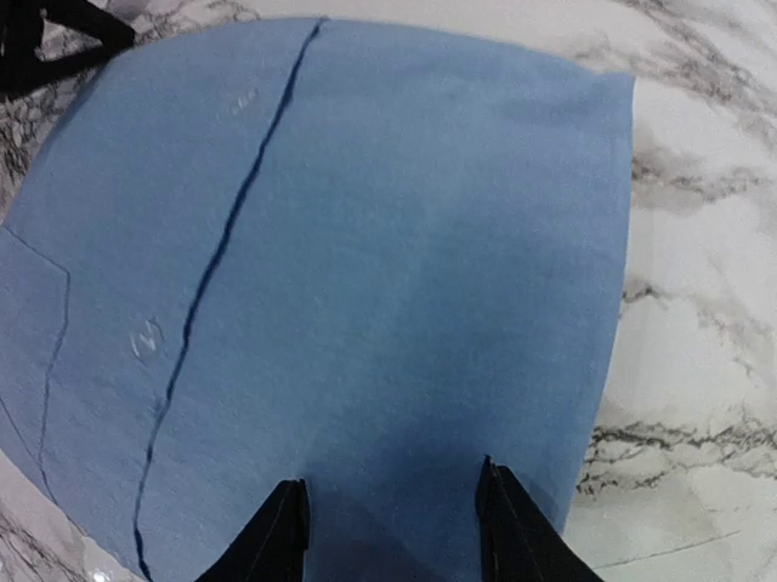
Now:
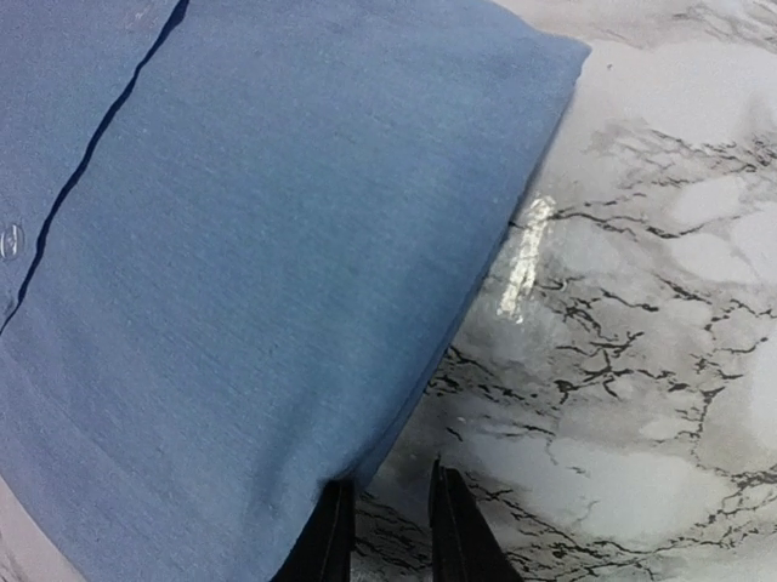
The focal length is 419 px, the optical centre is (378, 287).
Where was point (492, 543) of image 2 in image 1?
on the gripper
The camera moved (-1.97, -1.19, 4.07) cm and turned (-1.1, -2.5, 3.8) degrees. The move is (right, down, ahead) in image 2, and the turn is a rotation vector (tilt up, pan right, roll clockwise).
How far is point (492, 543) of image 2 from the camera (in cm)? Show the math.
Same point in image 1: it moves with the camera, so can't triangulate
Depth ≈ 6.5 cm
